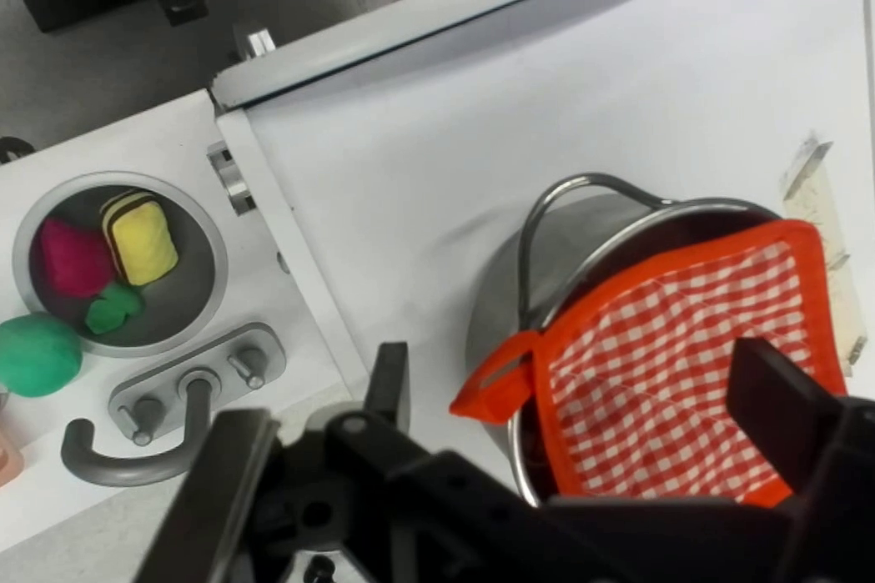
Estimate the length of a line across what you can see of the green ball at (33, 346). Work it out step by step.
Actual size ≈ 6.6 cm
Edge pixels: (29, 314), (41, 395)
Size in pixels = √((41 − 29)² + (395 − 314)²) = 82 px
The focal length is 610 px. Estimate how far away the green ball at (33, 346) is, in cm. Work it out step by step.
Distance = focal length × actual size ÷ size in pixels = 610 × 6.6 ÷ 82 = 49.1 cm
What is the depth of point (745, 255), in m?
0.18
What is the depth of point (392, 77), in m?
0.19
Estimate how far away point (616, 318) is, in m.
0.18
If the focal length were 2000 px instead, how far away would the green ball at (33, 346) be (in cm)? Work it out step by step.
Distance = focal length × actual size ÷ size in pixels = 2000 × 6.6 ÷ 82 = 161.0 cm
